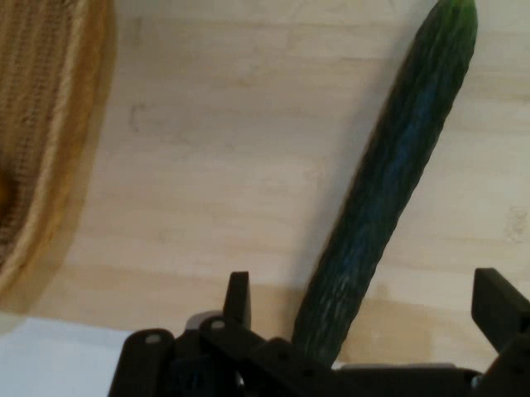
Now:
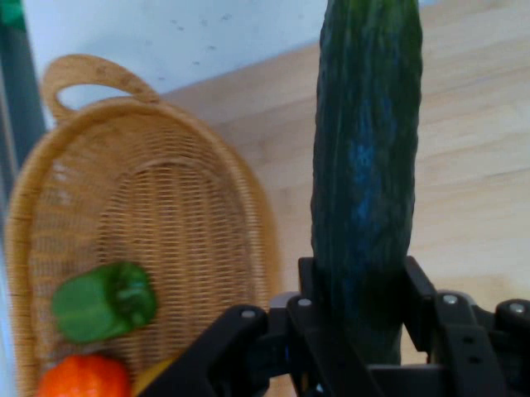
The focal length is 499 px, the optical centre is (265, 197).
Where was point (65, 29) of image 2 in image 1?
out of view
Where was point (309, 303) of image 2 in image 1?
on the gripper
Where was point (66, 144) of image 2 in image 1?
out of view
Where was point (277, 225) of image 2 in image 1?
[113, 59]
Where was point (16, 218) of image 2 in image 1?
out of view
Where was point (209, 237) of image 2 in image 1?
[28, 47]
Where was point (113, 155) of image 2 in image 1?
out of view
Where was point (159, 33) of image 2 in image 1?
out of view
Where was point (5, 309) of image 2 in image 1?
out of view
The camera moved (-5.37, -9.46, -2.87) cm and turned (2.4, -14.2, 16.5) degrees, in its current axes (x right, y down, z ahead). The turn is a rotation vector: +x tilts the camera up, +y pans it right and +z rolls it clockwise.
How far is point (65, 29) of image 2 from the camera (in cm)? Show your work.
Same point in image 1: out of view, so can't triangulate
Depth by eye ~ 56.8 cm
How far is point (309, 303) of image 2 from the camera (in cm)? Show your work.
Same point in image 1: it moves with the camera, so can't triangulate
Depth by eye ~ 13.6 cm
